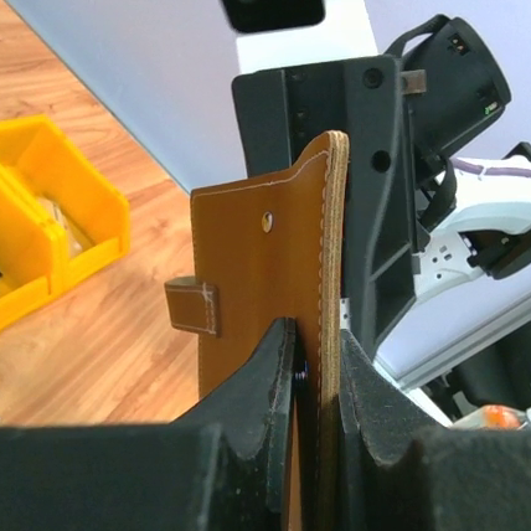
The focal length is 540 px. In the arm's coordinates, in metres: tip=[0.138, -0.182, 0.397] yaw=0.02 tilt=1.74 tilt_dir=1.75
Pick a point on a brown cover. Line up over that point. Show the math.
Brown cover: at (266, 217)
Where the gripper would land: below the image
Gap right in the image ≈ -0.029 m
Gap up in the image ≈ 0.016 m
Image right, in the arm's axes = (cos(yaw), sin(yaw)) = (cos(0.02), sin(0.02)) = (1.000, 0.020)
Image up, in the arm's axes = (-sin(yaw), cos(yaw)) = (-0.020, 1.000)
Move = gap right * image right + gap up * image up = -0.029 * (1.000, 0.020) + 0.016 * (-0.020, 1.000) = (-0.029, 0.015) m
New position = tip + move = (0.138, -0.182) + (-0.029, 0.015) = (0.109, -0.167) m
Length of the move = sqrt((-0.029)^2 + 0.015^2) = 0.033 m
Lined up to begin with (within 0.02 m)? 0.033 >= 0.02, so no
